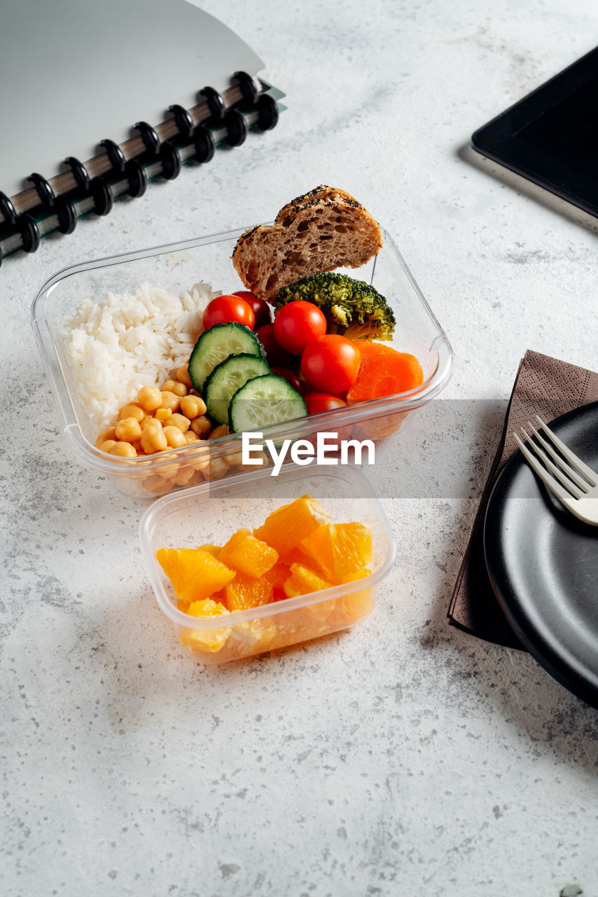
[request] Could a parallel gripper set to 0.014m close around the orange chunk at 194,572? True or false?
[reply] False
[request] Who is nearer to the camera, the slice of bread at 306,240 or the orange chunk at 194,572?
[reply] The orange chunk, it seems.
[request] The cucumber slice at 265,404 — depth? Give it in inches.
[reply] I'd say 23.5in.
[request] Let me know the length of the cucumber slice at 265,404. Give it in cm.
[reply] It's about 3.6cm long.
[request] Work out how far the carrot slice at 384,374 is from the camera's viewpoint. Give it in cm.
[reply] Close to 62.1cm.
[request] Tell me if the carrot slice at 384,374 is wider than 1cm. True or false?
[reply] True
